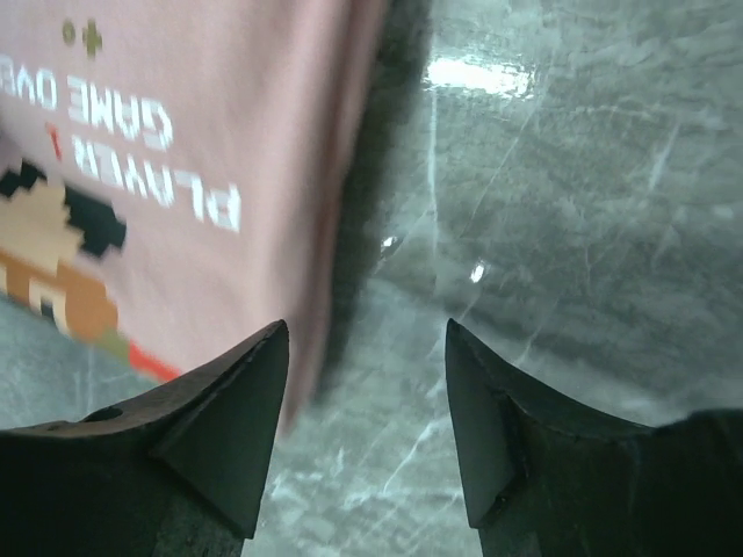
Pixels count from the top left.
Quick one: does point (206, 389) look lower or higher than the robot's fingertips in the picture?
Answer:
Point (206, 389) is lower in the picture.
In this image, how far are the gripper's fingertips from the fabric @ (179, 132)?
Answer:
9.0 centimetres, roughly.
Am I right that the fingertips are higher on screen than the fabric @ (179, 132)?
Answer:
No.
